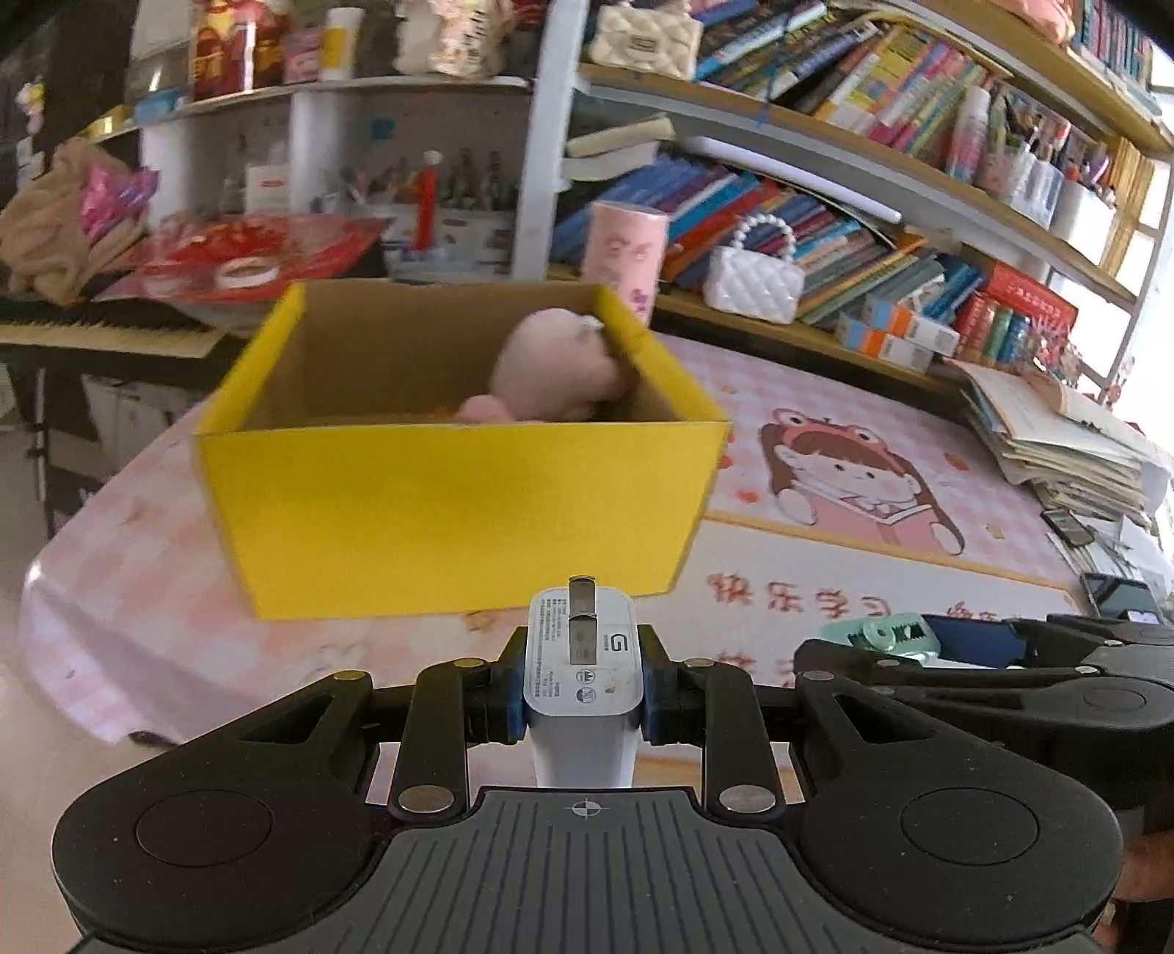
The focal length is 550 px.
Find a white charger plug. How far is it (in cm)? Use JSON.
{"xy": [582, 661], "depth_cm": 11.2}
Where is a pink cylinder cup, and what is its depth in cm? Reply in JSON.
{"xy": [624, 257], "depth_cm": 52.4}
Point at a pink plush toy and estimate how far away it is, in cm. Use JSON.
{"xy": [551, 371], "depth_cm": 34.4}
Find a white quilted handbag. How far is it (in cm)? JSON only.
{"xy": [753, 283], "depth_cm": 63.9}
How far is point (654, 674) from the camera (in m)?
0.105
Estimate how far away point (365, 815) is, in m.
0.054
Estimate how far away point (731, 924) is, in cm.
4.0
